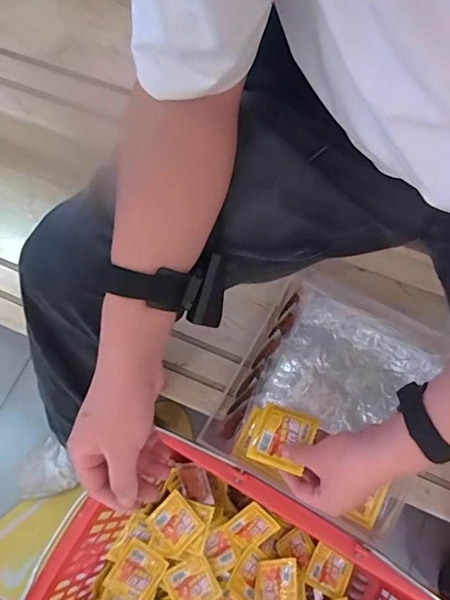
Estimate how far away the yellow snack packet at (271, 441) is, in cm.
50.2
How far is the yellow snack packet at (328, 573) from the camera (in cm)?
72.3
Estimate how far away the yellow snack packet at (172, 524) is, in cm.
65.6
